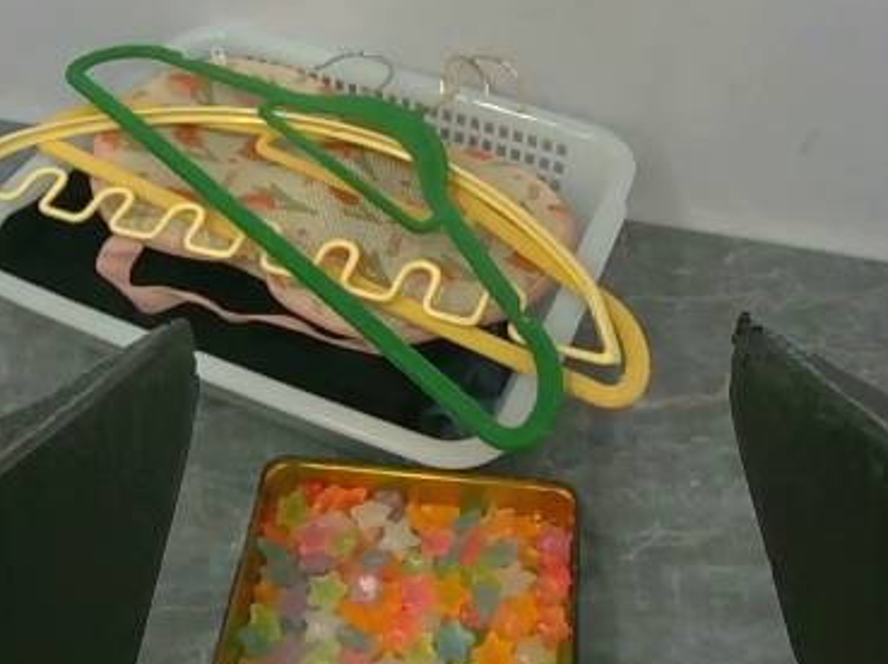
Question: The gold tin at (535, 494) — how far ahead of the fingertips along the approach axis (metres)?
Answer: 0.137 m.

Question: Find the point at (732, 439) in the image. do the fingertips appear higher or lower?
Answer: Higher.

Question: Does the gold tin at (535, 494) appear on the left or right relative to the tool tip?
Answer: Right.

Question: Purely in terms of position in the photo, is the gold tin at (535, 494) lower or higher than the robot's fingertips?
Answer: Lower.

